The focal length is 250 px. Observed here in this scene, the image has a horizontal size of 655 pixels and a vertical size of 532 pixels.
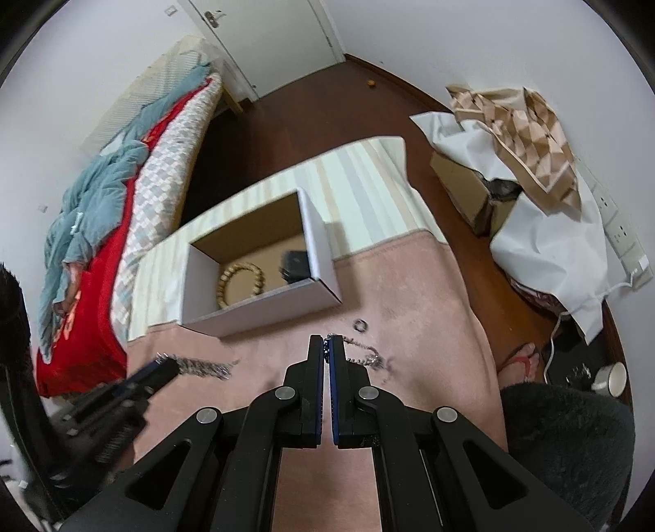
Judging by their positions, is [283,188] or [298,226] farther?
[283,188]

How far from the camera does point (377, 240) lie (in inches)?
11.46

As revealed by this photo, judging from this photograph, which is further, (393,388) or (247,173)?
(247,173)

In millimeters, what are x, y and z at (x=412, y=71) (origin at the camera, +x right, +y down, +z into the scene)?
(446, -1056, 911)

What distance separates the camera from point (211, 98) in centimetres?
109.6

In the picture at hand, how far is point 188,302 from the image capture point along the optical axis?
0.280 meters

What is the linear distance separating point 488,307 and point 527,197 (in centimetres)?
31.7

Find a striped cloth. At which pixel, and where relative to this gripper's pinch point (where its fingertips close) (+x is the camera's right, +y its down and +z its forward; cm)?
[360, 192], offset (4.7, -15.4, 20.0)

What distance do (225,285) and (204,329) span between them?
3.37 inches

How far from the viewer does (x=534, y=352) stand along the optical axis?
0.470 m

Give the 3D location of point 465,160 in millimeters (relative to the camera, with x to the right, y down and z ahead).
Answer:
(379, -320, 554)

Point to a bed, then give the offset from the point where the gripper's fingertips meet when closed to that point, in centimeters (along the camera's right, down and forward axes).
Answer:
[135, 172], offset (-70.6, -42.9, 54.9)

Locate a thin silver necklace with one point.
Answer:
[360,354]

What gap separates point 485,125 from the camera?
53.9 cm

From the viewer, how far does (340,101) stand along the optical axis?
128.3 cm

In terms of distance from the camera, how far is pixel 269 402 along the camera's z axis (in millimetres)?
73

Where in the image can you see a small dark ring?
(360, 325)

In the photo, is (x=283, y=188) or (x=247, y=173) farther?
(x=247, y=173)

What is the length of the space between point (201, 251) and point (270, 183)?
0.170 metres

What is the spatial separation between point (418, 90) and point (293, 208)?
1247 mm

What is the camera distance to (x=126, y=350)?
1.330 feet
